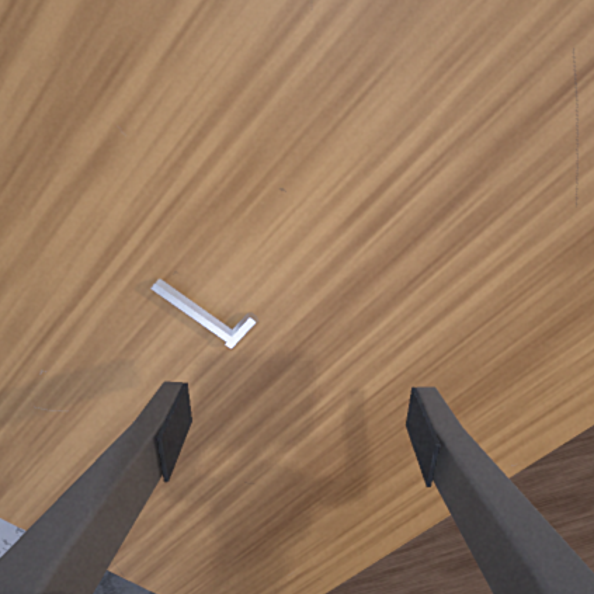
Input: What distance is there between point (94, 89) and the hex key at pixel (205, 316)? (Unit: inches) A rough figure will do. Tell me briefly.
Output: Roughly 4 in in a straight line.
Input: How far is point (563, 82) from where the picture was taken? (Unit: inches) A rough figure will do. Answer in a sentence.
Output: I'd say 5 in.
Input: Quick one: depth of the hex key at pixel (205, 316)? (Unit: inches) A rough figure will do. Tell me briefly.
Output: Close to 7 in.
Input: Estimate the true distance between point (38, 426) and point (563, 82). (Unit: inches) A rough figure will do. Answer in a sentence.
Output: I'd say 12 in.
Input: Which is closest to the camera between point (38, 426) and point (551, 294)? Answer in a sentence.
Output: Point (551, 294) is closer.
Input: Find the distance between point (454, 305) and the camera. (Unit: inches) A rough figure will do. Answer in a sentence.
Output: It's roughly 7 in from the lens.
